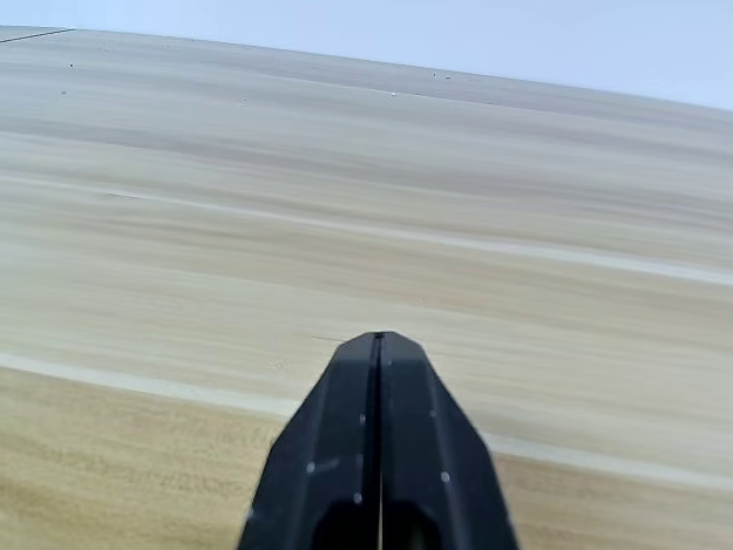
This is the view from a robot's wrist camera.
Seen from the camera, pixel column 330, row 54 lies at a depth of 57.9 centimetres.
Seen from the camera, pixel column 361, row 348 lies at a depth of 8.0 centimetres.
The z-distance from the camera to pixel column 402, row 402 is 6.4 centimetres.
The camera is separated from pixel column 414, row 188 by 25.6 centimetres.
